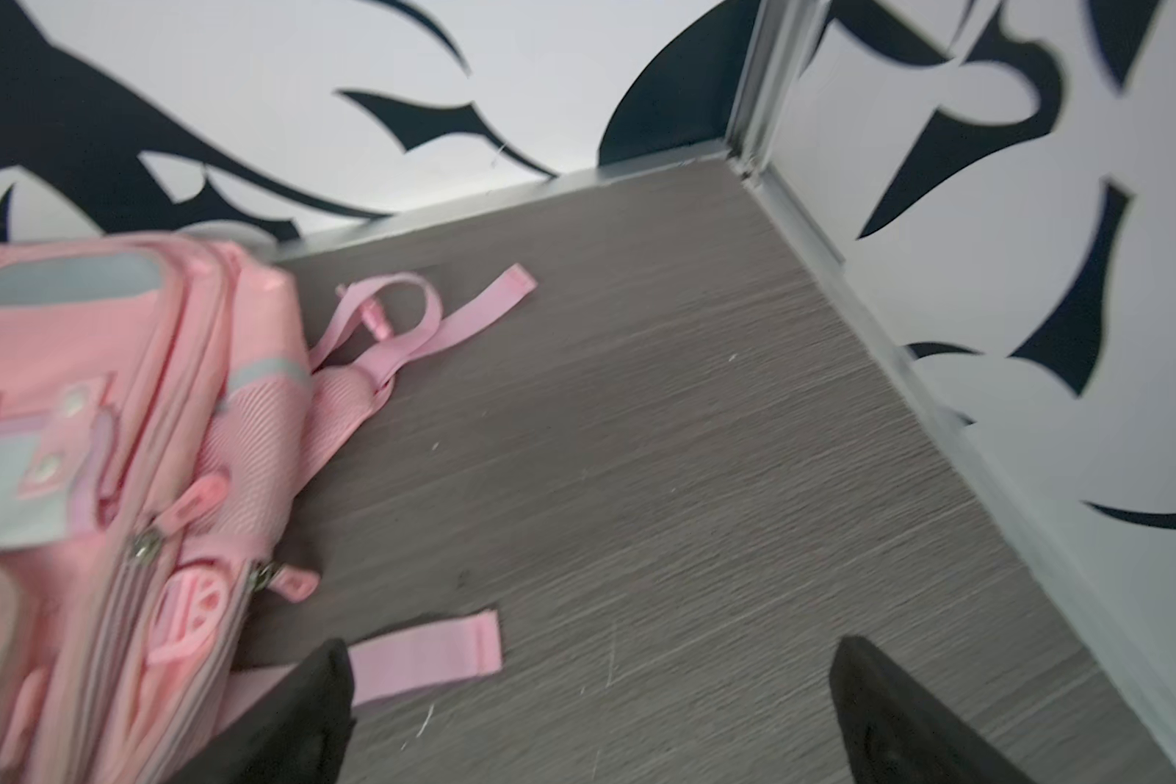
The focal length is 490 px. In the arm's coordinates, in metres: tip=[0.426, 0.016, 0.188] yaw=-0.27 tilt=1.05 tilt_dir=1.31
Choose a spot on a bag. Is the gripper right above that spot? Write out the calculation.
Bag: pixel (77, 469)
Spot straight below the gripper: (603, 701)
Error right in the image ≈ -0.242 m
Error up in the image ≈ 0.086 m
Image right, in the arm's axes = (cos(yaw), sin(yaw)) = (cos(-0.27), sin(-0.27)) = (0.964, -0.267)
Image up, in the arm's axes = (-sin(yaw), cos(yaw)) = (0.267, 0.964)
Move = error right * image right + error up * image up = -0.242 * (0.964, -0.267) + 0.086 * (0.267, 0.964) = (-0.210, 0.148) m
Goal = tip + move = (0.426, 0.016) + (-0.210, 0.148) = (0.216, 0.164) m
Distance to move = sqrt((-0.210)^2 + 0.148^2) = 0.257 m
Lined up (within 0.02 m)? 0.257 >= 0.02, so no
